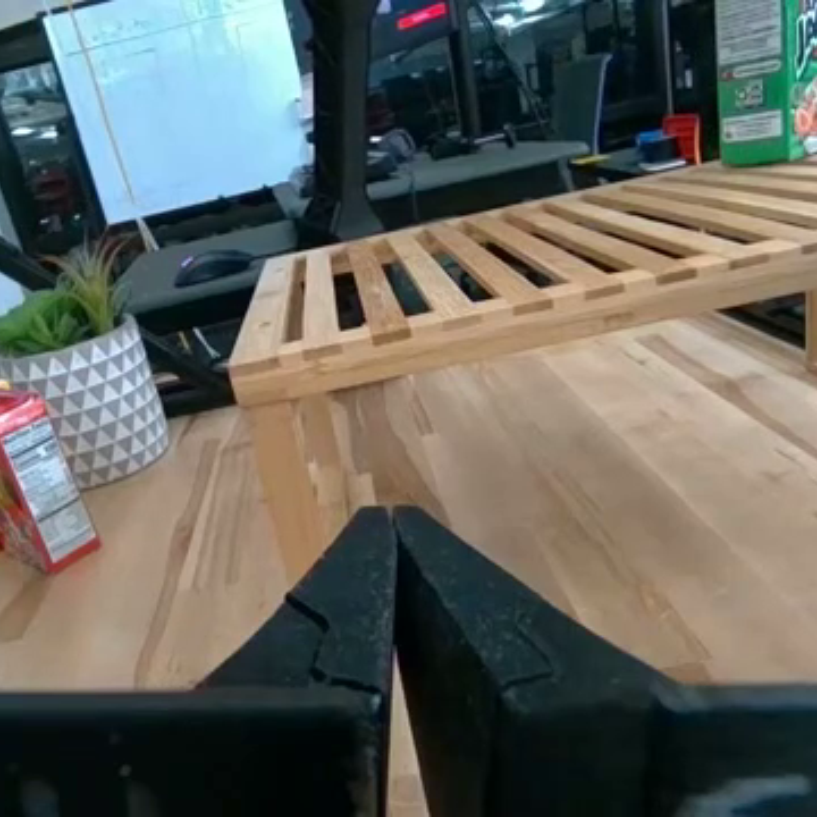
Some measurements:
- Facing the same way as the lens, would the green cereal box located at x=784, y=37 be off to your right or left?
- Right
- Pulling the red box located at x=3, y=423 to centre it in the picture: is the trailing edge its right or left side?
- Left
